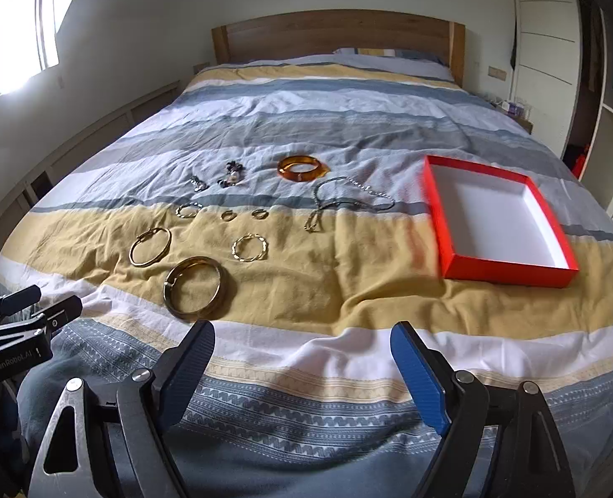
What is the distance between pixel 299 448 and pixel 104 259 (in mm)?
357

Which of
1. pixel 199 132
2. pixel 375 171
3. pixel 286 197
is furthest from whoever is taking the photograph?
pixel 199 132

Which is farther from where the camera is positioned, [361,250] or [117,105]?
[117,105]

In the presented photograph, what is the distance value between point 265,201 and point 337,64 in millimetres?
1358

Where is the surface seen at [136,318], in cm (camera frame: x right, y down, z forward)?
(-17.3, 7.1, 21.4)

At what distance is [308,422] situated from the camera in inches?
6.36

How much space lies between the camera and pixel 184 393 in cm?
7.3

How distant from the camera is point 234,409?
164 mm

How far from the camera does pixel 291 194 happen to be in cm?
36.6

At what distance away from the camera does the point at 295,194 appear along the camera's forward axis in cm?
36.5

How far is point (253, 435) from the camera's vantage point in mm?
152

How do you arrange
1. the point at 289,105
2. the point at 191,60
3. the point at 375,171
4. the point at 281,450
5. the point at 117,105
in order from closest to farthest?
the point at 281,450, the point at 375,171, the point at 289,105, the point at 117,105, the point at 191,60

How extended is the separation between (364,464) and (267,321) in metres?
0.15

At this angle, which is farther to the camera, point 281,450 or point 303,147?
point 303,147

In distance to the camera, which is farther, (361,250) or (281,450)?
(361,250)

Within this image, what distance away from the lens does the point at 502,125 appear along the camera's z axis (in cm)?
60.3

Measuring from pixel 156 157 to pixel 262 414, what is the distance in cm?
61.0

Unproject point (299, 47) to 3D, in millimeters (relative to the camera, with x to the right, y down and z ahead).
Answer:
(-45, -1442, 1433)

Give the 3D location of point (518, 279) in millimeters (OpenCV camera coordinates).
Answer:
(238, 32, 215)

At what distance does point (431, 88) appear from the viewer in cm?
96.7

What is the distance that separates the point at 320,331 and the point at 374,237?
13.2 centimetres

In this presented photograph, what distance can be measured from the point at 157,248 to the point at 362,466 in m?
0.33

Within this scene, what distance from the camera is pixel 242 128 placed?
59.1 centimetres
